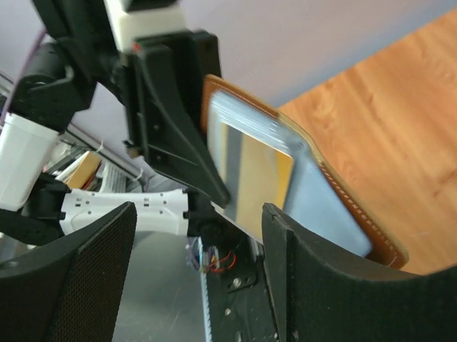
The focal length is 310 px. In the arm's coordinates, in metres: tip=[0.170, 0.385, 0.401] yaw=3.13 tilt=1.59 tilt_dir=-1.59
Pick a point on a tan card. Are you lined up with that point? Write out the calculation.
Tan card: pixel (261, 178)
Where the gripper would land if lowered vertically: below the picture
Gap right in the picture ≈ 0.020 m
Gap up in the picture ≈ 0.038 m
Picture right, in the arm's axes = (cos(yaw), sin(yaw)) = (cos(3.13), sin(3.13)) = (-1.000, 0.012)
Picture up, in the arm's axes = (-sin(yaw), cos(yaw)) = (-0.012, -1.000)
Move = gap right × picture right + gap up × picture up = 0.020 × (-1.000, 0.012) + 0.038 × (-0.012, -1.000) = (-0.020, -0.038) m
Goal = tip + move = (0.170, 0.385) + (-0.020, -0.038) = (0.150, 0.347) m
Distance to move = √((-0.020)² + (-0.038)²) = 0.043 m
Lined up (within 0.02 m)? 0.043 ≥ 0.02, so no
